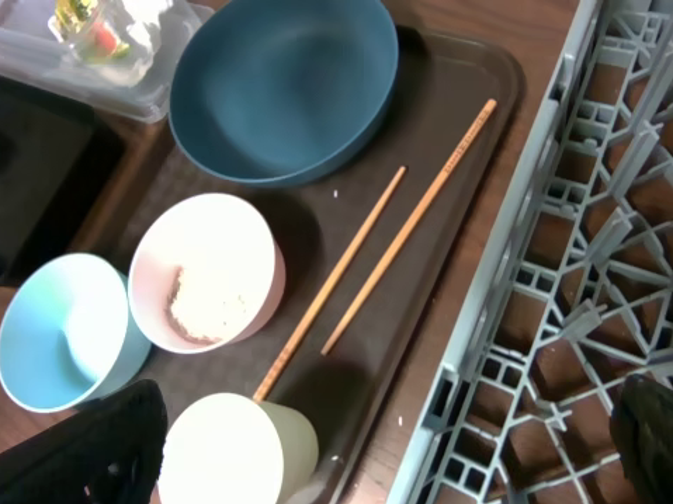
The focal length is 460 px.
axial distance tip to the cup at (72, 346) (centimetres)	24
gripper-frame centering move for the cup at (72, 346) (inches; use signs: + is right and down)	(-10, 6)
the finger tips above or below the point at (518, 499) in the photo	above
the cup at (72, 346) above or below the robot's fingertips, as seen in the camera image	above
